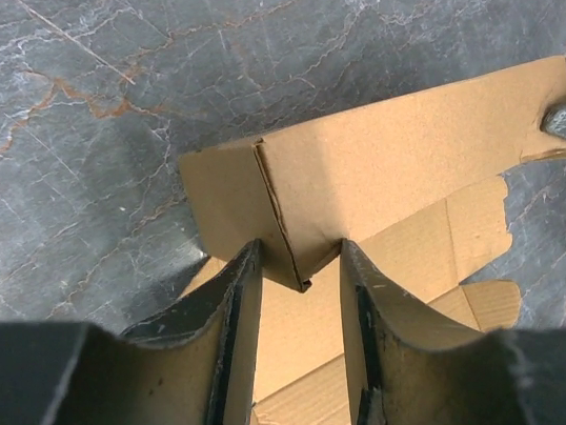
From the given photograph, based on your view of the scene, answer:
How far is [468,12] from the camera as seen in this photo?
0.286 metres

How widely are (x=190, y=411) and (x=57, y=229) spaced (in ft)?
0.476

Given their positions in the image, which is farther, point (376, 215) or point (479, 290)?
point (479, 290)

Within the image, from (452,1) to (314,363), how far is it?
0.855 ft

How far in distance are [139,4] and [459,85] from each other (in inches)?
5.71

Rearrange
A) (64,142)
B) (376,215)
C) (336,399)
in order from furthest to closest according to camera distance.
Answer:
(336,399) → (64,142) → (376,215)

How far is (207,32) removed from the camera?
201 millimetres

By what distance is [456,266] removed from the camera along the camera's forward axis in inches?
11.86

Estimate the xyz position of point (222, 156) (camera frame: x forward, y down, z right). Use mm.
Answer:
(147, -20, -21)

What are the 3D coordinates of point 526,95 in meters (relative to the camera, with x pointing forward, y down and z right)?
(0.186, -0.056, 0.115)

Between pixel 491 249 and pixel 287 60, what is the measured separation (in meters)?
0.222

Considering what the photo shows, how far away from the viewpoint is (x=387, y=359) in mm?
65

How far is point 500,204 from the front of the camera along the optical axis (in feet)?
1.051

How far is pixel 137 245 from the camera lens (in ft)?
0.642

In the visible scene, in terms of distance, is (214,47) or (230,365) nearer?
(230,365)

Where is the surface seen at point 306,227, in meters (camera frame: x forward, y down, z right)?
(0.136, 0.005, 0.008)

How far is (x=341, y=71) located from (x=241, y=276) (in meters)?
0.170

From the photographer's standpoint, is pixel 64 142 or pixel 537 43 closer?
pixel 64 142

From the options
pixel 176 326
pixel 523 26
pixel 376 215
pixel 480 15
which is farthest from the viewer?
pixel 523 26

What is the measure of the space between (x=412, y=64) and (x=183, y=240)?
185mm

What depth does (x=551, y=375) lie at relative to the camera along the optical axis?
1.21 inches

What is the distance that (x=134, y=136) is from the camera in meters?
0.190

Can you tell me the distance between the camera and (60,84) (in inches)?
6.89
